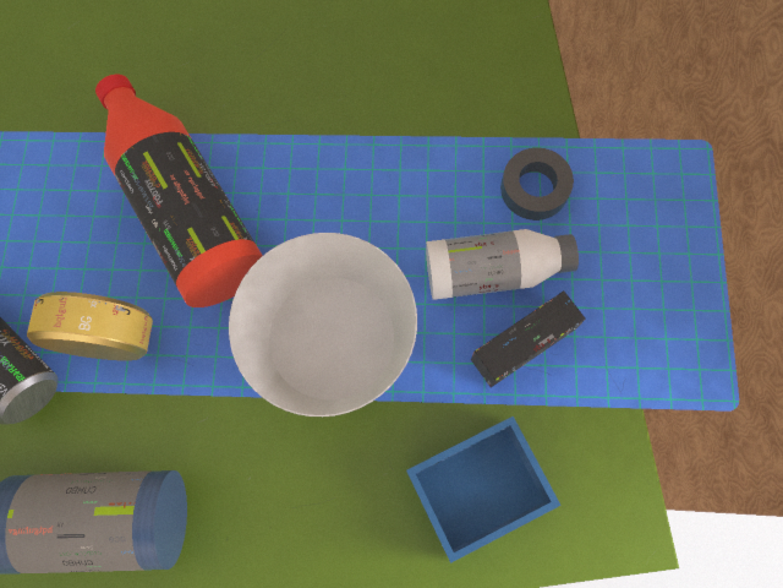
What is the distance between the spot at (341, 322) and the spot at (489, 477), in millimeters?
167 millimeters.
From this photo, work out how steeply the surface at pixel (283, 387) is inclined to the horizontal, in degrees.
69°.
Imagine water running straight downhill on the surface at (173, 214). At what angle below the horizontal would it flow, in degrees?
11°.
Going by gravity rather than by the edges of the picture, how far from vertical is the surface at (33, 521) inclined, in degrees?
87°.
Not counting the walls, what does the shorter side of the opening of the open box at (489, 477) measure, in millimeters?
60 millimeters.
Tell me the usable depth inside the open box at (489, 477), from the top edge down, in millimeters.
30 millimeters.
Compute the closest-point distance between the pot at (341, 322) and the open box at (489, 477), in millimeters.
57 millimeters.
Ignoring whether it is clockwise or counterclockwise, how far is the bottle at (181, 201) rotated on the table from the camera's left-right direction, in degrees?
58°.
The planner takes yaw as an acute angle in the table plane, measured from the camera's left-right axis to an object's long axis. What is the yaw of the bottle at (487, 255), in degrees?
7°.
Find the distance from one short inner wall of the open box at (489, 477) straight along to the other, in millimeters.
78 millimeters.
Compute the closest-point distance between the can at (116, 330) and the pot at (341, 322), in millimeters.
70 millimeters.
